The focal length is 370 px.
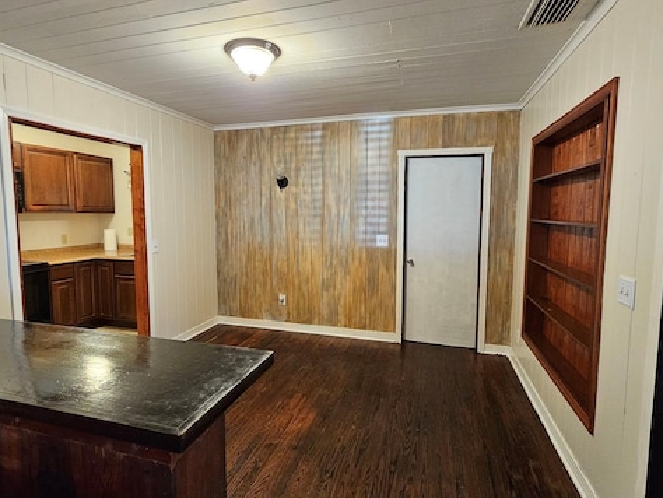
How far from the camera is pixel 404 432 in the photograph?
244 centimetres

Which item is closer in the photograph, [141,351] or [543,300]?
[141,351]

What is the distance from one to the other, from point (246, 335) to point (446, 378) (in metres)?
2.18

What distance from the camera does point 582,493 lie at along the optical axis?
6.35ft

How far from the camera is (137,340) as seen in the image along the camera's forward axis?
46.5 inches

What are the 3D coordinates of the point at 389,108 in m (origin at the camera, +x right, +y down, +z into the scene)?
(0.57, -1.39, 3.68)

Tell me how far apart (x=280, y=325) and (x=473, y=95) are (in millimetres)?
3130

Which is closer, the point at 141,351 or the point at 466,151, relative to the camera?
the point at 141,351

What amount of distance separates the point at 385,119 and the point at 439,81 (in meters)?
0.98

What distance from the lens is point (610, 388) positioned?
1741 millimetres

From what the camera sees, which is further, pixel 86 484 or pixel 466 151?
pixel 466 151

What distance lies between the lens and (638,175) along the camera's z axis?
1555mm

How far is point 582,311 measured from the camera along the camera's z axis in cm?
247

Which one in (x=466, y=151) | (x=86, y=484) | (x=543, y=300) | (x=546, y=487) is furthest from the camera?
(x=466, y=151)

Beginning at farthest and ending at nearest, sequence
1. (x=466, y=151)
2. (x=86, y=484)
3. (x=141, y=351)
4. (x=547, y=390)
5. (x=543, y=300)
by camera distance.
(x=466, y=151) > (x=543, y=300) > (x=547, y=390) > (x=141, y=351) > (x=86, y=484)

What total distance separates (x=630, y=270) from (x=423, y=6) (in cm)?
153

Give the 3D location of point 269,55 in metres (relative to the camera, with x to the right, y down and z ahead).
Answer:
(-0.38, -1.17, 2.21)

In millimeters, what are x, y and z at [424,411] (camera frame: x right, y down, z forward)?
(659, 1166, 2700)

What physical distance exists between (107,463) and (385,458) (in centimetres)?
182

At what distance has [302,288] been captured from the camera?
430cm

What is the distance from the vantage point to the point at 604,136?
185 centimetres

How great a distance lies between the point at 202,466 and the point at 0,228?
2357mm

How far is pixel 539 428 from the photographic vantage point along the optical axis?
2524 millimetres
